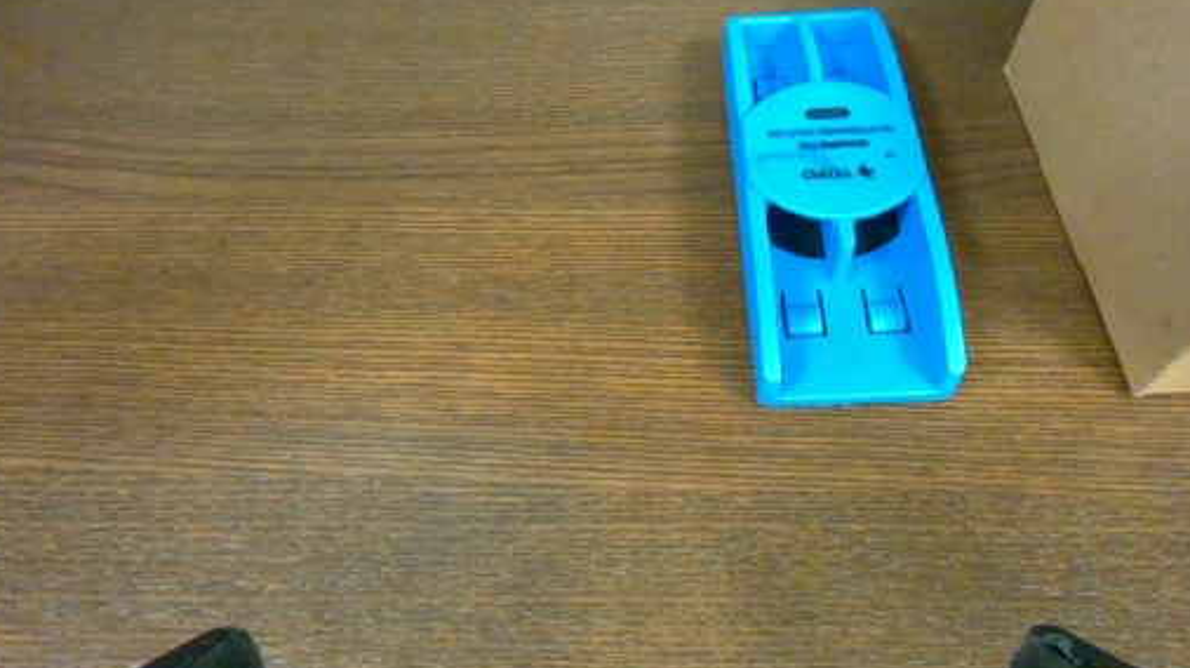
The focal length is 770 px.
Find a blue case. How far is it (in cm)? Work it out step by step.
Pixel: (857, 318)
Edges: (741, 218), (935, 198)
Apparent size = √((935 - 741)² + (218 - 198)²) = 195 px
Actual size ≈ 5.3 cm
Depth = focal length · actual size / apparent size = 770 · 5.3 / 195 = 20.9 cm
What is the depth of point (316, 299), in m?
0.23
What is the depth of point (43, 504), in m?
0.20
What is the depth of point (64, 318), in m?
0.23
